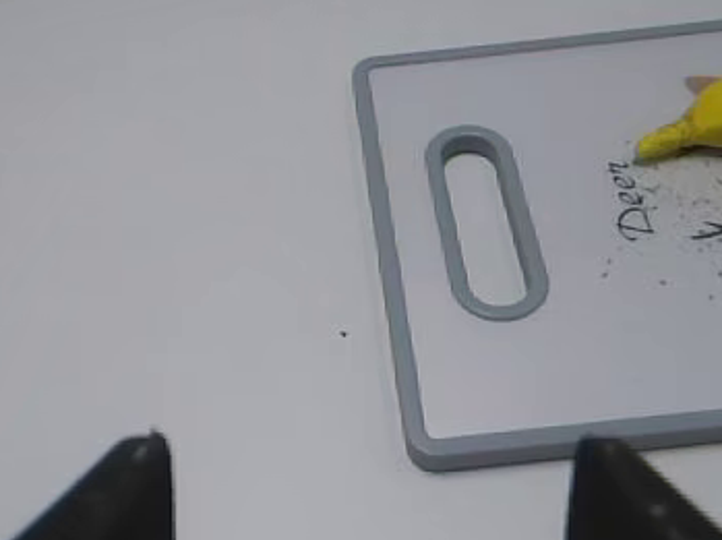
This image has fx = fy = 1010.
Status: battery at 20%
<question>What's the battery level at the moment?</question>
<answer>20%</answer>
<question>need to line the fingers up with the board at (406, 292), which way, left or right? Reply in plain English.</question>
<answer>In the photo, the board at (406, 292) is found to the right of the gripper.</answer>
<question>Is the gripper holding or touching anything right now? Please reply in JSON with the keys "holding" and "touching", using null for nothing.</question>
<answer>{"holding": null, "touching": null}</answer>
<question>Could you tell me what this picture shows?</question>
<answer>A white board with a grey rim and a grey-edged handle slot lies on a pale surface, with a yellow object, some handwriting and dark specks on it, and two dark, blurry gripper fingers at the bottom of the view.</answer>
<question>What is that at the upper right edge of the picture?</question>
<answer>A yellow object with a tapered tip</answer>
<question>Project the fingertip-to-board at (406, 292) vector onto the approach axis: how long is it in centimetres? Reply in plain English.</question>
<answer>For the fingertips to be even with the board at (406, 292), the arm must advance 29 cm.</answer>
